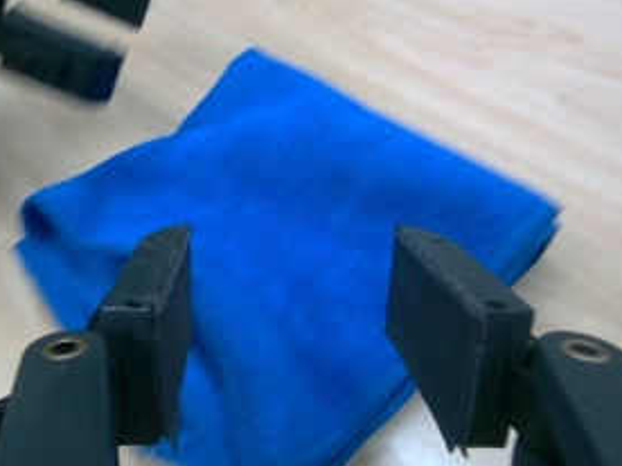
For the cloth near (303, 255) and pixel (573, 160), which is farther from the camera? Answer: pixel (573, 160)
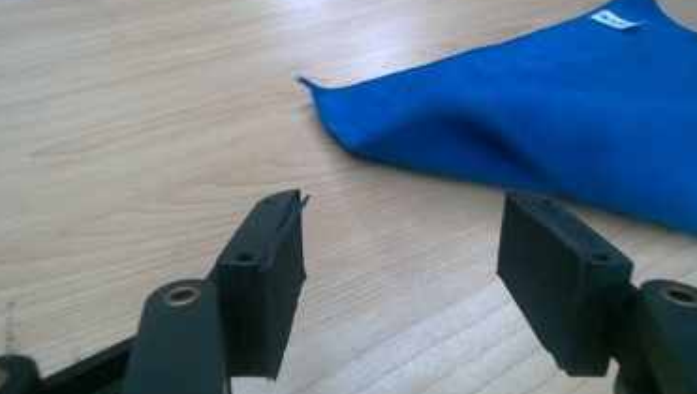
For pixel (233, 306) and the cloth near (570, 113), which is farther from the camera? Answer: cloth near (570, 113)
